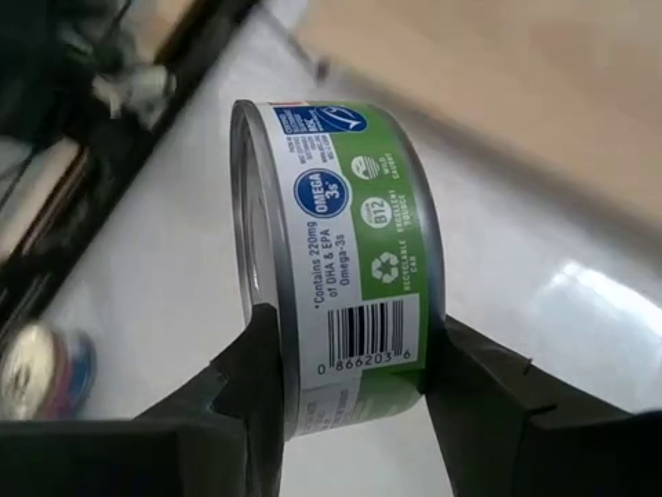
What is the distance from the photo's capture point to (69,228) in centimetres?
45.6

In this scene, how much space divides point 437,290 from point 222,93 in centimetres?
40.8

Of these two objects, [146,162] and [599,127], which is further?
[146,162]

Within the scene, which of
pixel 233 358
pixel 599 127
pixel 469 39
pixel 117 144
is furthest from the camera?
pixel 117 144

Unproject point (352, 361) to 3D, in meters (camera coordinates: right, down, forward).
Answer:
(0.004, 0.022, 0.089)

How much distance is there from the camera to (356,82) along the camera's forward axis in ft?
1.202

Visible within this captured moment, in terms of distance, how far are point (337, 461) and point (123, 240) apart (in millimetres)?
309

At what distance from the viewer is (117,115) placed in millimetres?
430

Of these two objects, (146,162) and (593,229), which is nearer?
(593,229)

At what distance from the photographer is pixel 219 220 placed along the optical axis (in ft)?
1.302

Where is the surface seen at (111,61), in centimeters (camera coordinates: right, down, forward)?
(-21.7, -18.4, 42.6)

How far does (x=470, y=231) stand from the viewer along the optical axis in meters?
0.288

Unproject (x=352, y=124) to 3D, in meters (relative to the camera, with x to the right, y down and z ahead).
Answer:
(0.005, -0.027, 0.098)

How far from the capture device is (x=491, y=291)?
0.272 meters

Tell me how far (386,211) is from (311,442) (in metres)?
0.254

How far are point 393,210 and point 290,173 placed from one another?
2.2 centimetres

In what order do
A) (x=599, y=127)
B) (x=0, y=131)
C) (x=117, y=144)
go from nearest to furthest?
(x=599, y=127) → (x=0, y=131) → (x=117, y=144)

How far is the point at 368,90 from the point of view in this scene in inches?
14.01

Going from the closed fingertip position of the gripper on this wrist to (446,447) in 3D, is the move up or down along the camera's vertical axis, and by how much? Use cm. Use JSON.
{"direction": "down", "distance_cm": 2.2}

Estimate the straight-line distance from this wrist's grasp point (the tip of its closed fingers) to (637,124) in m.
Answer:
0.190

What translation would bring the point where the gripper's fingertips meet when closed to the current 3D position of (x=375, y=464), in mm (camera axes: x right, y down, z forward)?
(22, 115, 165)

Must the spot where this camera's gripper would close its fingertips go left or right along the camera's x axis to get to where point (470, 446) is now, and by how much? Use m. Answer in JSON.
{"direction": "right", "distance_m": 0.019}

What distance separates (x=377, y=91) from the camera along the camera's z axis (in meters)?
0.351

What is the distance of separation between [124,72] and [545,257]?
0.418 metres

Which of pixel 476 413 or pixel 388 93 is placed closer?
pixel 476 413

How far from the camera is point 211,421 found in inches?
2.20

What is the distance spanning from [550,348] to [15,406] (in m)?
0.433
